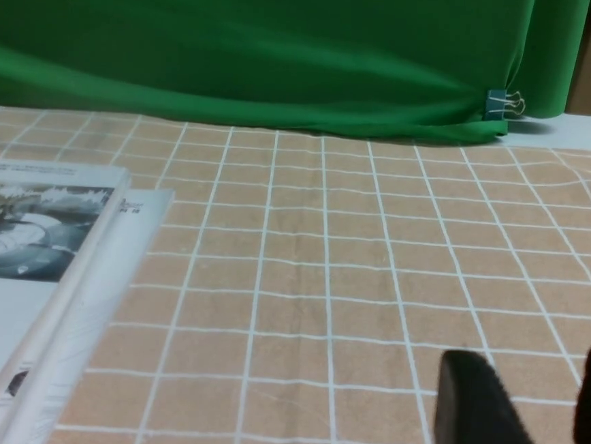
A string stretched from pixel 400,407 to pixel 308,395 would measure 5.0 centimeters.
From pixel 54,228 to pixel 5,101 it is 31.1 centimeters.
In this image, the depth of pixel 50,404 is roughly 31.9 centimeters.
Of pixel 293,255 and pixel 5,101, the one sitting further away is pixel 5,101.
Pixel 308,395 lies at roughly 33.8 centimeters from the camera.
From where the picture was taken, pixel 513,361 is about 37.2 centimeters away.
